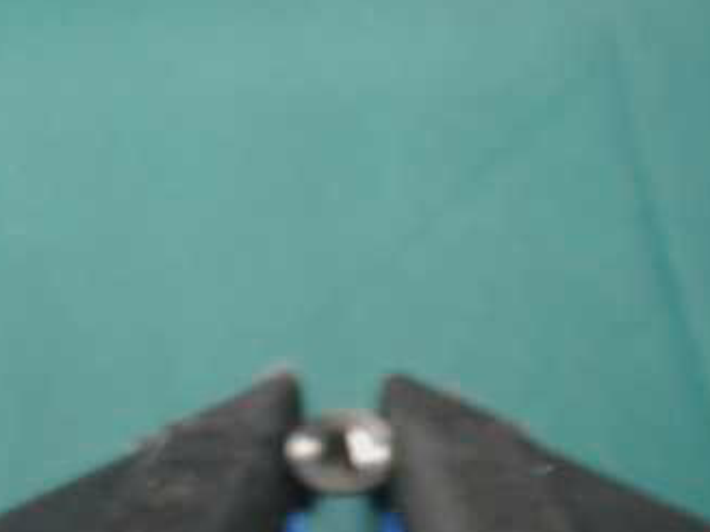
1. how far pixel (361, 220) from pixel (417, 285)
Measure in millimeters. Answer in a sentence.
Between pixel (361, 220) and pixel (417, 285), the distance is 20mm.
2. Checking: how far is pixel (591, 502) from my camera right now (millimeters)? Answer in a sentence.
Along the camera's viewing axis, pixel (591, 502) is 104mm out.
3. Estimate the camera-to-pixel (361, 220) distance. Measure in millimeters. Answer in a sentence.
Pixel (361, 220) lies at roughly 292mm from the camera.
